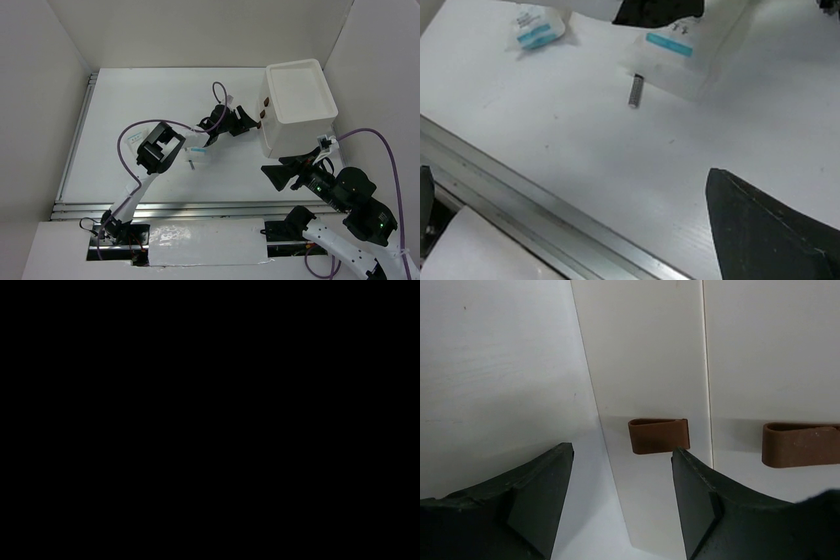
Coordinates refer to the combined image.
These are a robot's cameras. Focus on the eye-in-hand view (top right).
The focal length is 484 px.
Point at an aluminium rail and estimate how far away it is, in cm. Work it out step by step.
Location: (587, 226)
Endpoints: (561, 271), (597, 221)
Span in the image = sqrt((597 - 561)^2 + (271 - 221)^2) = 62 px
True span ≈ 6.5 cm
Depth = focal length * true span / span in the image = 484 * 6.5 / 62 = 50.7 cm
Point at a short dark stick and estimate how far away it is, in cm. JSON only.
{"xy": [635, 91], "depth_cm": 55.1}
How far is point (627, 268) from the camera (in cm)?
46.8
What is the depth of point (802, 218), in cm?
10.0
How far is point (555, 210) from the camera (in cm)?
54.2
